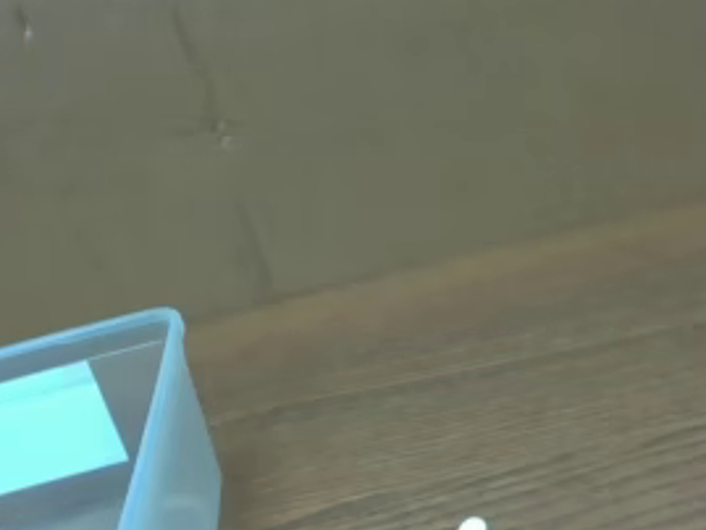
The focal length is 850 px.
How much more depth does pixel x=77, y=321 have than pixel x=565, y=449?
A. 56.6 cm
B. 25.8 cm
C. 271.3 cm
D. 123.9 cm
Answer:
B
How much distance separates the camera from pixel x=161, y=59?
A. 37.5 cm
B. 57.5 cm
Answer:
B
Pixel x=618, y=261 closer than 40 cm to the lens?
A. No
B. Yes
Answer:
A
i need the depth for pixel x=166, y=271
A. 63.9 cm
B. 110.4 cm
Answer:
A
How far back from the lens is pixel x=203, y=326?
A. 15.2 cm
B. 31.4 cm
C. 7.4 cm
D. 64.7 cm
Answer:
D
